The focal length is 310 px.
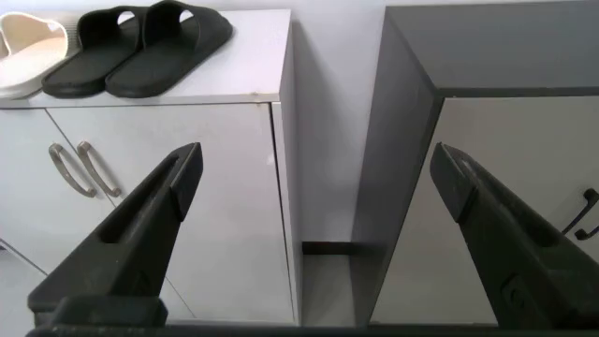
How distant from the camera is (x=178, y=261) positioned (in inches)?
22.67

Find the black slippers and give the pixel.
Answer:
(136, 47)

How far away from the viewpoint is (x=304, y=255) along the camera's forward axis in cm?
99.4

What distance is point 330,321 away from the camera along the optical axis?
85.9 centimetres

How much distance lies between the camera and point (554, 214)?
0.445m

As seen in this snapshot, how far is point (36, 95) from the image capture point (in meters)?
0.354
